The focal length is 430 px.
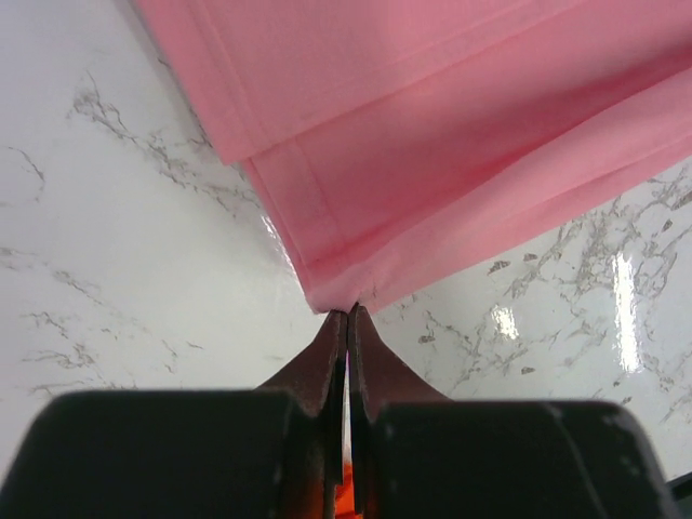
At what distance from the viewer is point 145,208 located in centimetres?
19.9

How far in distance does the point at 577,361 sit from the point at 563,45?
0.21 m

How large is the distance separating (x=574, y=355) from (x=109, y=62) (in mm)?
320

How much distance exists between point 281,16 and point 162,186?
3.61 inches

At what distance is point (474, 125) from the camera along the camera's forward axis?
21.0cm

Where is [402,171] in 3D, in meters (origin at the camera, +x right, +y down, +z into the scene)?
(0.025, -0.045, 0.214)

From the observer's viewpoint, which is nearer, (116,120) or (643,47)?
(116,120)

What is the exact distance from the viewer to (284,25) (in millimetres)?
177

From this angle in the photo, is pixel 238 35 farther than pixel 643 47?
No

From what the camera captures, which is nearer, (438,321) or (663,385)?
(438,321)

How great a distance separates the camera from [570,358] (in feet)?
0.97

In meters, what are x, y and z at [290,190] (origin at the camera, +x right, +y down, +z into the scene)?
(-0.030, -0.034, 0.208)

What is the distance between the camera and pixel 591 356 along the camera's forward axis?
0.984 feet

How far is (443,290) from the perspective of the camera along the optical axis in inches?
9.88

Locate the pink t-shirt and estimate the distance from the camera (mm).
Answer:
(454,141), 212 mm

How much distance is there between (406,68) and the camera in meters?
0.19

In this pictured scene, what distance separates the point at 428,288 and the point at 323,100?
12.0 cm

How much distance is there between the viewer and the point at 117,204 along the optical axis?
0.644ft
